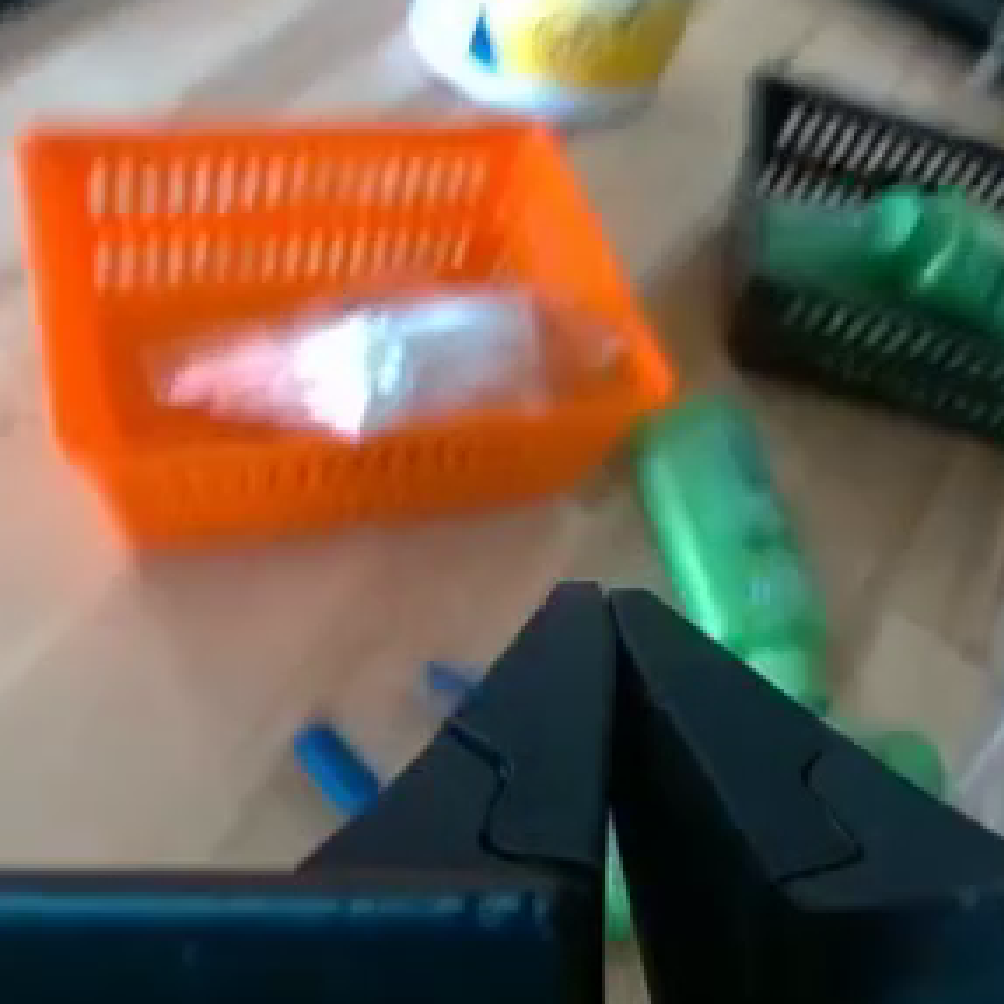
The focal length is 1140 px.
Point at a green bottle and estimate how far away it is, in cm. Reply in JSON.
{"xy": [704, 474], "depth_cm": 32.0}
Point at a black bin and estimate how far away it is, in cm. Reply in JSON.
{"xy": [834, 152], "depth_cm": 41.5}
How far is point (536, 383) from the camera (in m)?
0.299
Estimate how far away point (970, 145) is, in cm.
40.8
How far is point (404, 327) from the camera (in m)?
0.274
